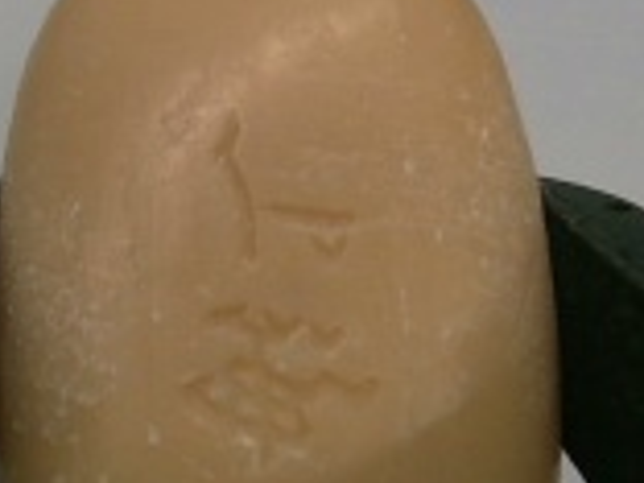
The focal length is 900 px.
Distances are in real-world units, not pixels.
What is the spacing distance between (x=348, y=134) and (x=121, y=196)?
0.021m

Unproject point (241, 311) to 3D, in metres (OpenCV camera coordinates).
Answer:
(-0.007, 0.006, 0.075)

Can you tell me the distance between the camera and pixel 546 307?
8.8 centimetres

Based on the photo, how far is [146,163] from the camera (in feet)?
0.252

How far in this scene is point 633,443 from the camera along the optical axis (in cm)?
8.3

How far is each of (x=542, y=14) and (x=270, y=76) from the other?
210mm

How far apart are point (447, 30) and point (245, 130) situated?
0.96 inches

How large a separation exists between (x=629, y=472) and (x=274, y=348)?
0.033 meters

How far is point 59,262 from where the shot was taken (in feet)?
0.252

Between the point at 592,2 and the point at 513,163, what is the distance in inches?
8.23

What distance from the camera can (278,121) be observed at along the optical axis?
7.9cm

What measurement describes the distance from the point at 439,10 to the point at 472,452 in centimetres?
4.2

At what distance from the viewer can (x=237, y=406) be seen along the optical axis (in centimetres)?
7.3

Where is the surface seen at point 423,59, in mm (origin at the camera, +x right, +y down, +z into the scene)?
(9, -17, 86)

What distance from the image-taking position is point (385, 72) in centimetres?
8.4

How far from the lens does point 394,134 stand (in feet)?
0.269

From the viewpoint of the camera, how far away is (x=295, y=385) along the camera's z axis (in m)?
0.074

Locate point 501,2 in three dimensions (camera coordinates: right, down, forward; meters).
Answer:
(0.052, -0.071, 0.273)
